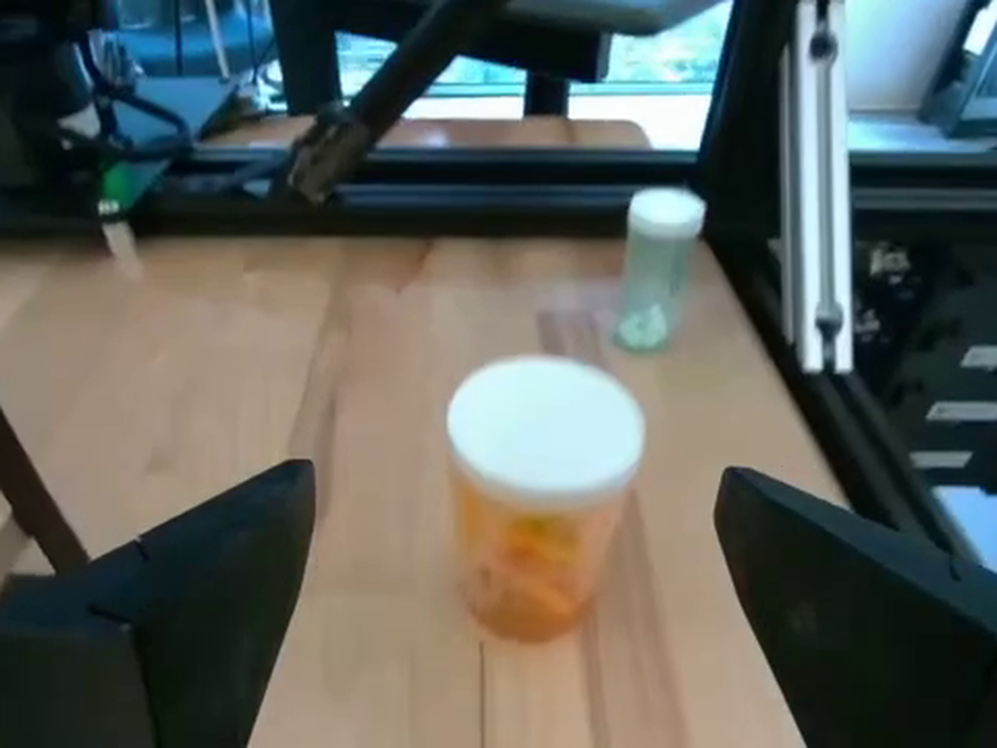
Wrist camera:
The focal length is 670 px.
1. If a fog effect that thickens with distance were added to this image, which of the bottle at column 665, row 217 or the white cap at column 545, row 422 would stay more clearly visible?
the white cap
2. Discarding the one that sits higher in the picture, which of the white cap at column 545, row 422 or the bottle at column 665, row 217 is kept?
the white cap
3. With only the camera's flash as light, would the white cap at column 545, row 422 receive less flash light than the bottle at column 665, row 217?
no
